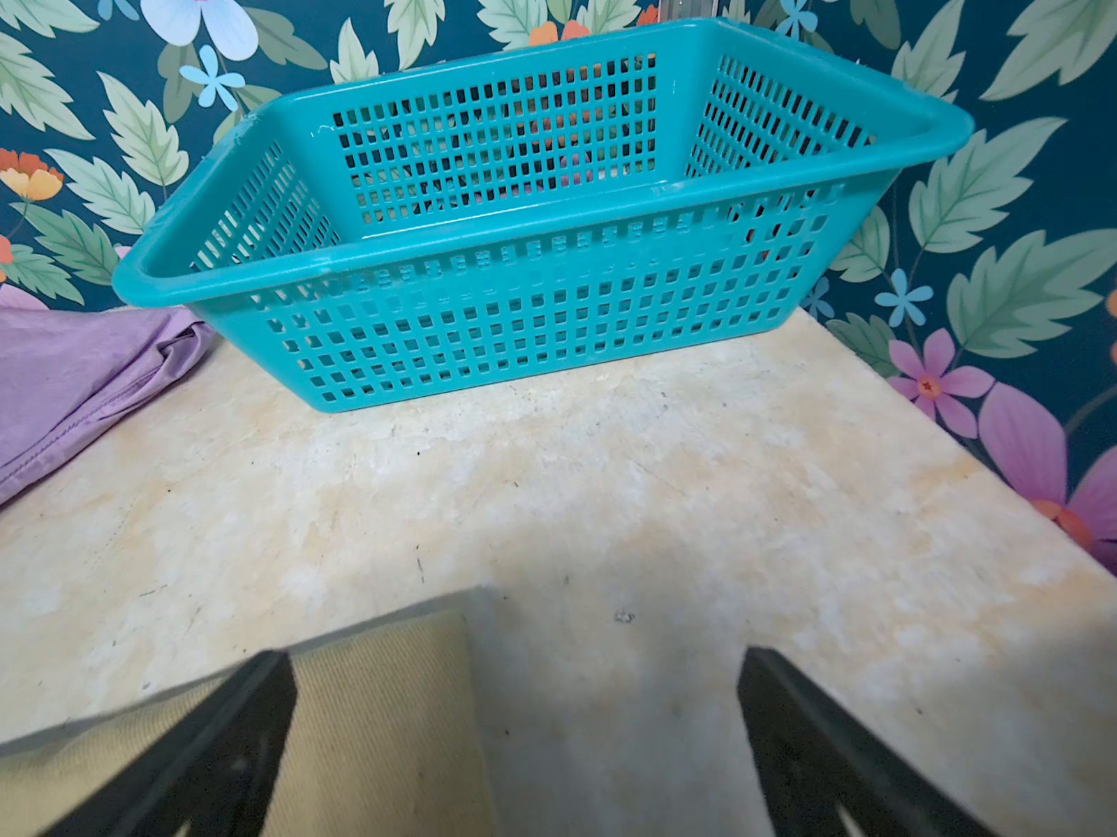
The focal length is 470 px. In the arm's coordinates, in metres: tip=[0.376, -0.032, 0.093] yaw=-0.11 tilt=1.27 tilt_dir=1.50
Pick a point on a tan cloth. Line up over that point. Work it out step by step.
Tan cloth: pixel (382, 757)
Spot straight below the gripper: (531, 774)
Error right in the image ≈ -0.045 m
Error up in the image ≈ 0.002 m
Image right, in the arm's axes = (cos(yaw), sin(yaw)) = (cos(-0.11), sin(-0.11)) = (0.994, -0.110)
Image up, in the arm's axes = (-sin(yaw), cos(yaw)) = (0.110, 0.994)
Move = error right × image right + error up × image up = -0.045 × (0.994, -0.110) + 0.002 × (0.110, 0.994) = (-0.045, 0.007) m
Target = tip + move = (0.376, -0.032) + (-0.045, 0.007) = (0.331, -0.025) m
Distance to move = √((-0.045)² + 0.007²) = 0.046 m
Lined up before moving (within 0.02 m)? 0.046 ≥ 0.02, so no
